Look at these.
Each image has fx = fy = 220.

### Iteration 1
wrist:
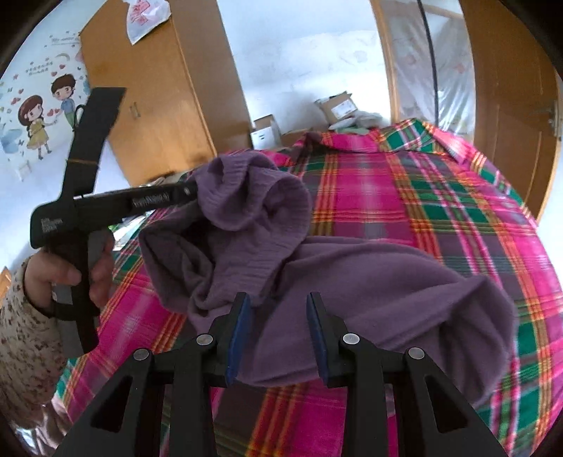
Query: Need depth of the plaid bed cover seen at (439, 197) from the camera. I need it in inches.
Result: 10.2 inches

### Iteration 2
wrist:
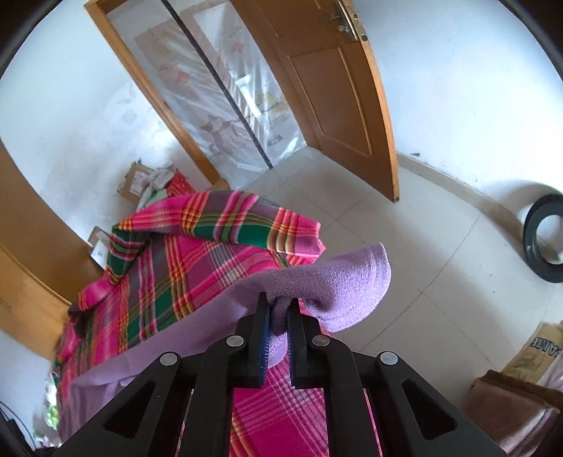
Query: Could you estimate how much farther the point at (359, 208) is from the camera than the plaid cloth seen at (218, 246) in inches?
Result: 33.3 inches
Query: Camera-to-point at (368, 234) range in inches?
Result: 39.1 inches

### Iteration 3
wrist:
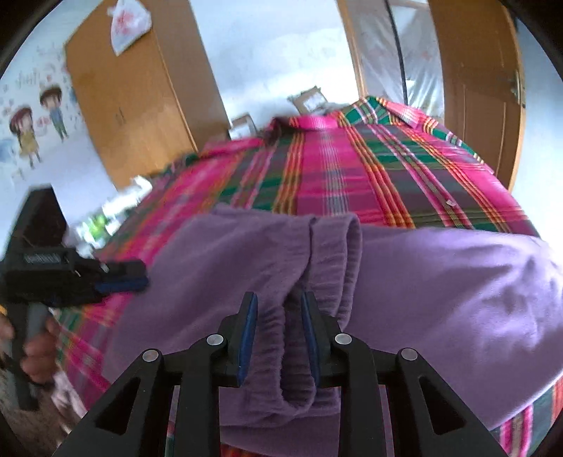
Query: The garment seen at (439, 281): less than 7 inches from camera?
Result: Yes
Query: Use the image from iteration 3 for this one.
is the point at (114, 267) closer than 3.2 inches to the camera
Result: No
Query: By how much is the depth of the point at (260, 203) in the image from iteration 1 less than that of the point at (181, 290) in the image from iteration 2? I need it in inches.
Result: 2.1 inches
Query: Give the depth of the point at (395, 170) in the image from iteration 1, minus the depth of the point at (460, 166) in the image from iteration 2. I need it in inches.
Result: -16.3 inches
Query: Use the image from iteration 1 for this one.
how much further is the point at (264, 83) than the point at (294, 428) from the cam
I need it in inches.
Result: 40.6 inches
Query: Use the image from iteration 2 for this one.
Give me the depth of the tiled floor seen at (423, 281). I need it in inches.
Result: 29.2 inches
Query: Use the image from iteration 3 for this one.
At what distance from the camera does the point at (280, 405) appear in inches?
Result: 3.7 inches
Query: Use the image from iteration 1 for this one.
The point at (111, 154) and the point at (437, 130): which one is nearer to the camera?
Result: The point at (437, 130)
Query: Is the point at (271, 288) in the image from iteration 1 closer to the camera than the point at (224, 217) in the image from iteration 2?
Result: Yes
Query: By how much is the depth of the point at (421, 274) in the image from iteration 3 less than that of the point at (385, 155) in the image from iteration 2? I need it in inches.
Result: 28.3 inches
